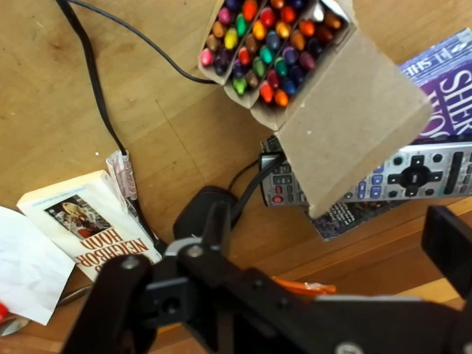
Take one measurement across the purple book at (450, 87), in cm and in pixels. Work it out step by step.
True span ≈ 7.2 cm
Edge pixels: (440, 43), (462, 133)
Span in the image = sqrt((462 - 440)^2 + (133 - 43)^2) = 93 px
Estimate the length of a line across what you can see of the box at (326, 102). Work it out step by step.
True span ≈ 7.3 cm
Edge pixels: (279, 141), (385, 56)
Span in the image = sqrt((385 - 279)^2 + (141 - 56)^2) = 136 px
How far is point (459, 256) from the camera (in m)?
0.131
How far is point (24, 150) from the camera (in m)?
0.369
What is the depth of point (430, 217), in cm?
15.4
